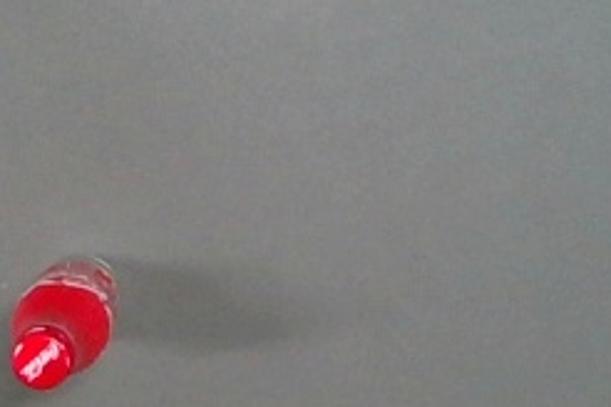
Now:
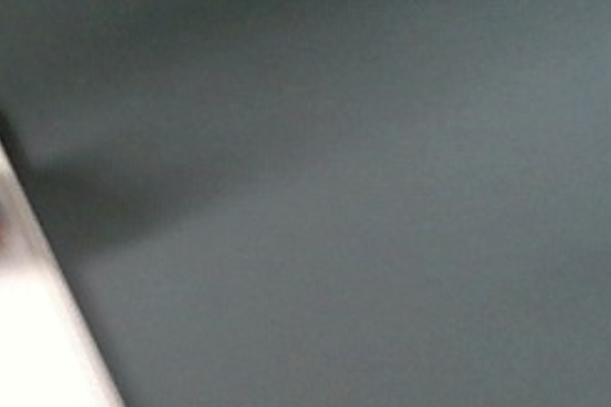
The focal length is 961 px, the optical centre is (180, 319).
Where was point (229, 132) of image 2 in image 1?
out of view
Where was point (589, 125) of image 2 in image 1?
[149, 15]
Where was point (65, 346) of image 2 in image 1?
out of view
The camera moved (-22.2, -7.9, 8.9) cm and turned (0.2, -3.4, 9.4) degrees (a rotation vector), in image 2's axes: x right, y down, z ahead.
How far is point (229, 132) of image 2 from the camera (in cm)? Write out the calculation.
Same point in image 1: out of view, so can't triangulate
Depth ~ 48.7 cm
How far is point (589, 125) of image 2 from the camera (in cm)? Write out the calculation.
Same point in image 1: (149, 15)
Lens distortion: small
With the camera's turn undone = (149, 15) rotated by (-0.2, 3.4, -9.4) degrees = (157, 24)
Shift in x = 157 - 589 = -432 px
Pixels from centre = 157 - 180 = -23 px
Depth = (focal length * move right - pixels from centre * move ahead) / shift = (961 * (-22.2) - (-23) * 8.9) / (-432) = (-21334.2 - (-204.7)) / (-432) = -21129.5 / (-432) = 48.9 cm
